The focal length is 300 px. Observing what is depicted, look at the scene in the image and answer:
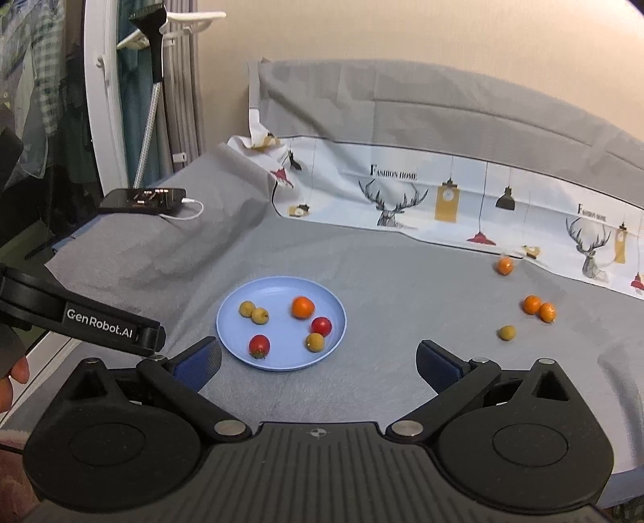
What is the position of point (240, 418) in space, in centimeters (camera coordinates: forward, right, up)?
(34.1, -10.0, -18.8)

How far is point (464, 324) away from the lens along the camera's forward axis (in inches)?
18.70

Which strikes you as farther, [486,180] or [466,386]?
[486,180]

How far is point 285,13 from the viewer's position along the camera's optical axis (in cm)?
73.7

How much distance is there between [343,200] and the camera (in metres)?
0.820

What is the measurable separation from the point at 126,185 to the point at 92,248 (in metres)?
0.848

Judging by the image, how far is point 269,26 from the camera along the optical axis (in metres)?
0.778

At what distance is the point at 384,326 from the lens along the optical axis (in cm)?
47.4

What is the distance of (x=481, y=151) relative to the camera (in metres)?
0.656

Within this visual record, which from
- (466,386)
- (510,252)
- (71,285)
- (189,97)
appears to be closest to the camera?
(466,386)

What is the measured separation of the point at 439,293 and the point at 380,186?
0.367 m

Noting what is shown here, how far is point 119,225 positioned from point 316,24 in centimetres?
86.0

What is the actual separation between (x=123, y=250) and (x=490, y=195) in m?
0.821

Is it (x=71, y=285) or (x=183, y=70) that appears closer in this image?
(x=71, y=285)

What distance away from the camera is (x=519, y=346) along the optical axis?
424 millimetres

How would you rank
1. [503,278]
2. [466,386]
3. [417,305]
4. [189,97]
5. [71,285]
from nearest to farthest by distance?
[466,386]
[71,285]
[417,305]
[503,278]
[189,97]

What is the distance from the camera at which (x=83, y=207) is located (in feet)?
4.581

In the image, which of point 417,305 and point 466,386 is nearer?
point 466,386

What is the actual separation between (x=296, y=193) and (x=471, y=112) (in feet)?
1.734

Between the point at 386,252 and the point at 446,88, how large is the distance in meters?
0.469

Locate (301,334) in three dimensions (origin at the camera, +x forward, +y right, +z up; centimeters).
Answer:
(44.9, -2.8, -9.7)

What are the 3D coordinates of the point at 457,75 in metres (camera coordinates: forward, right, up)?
(0.606, 0.360, 0.512)

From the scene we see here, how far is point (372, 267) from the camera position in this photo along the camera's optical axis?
60.6cm
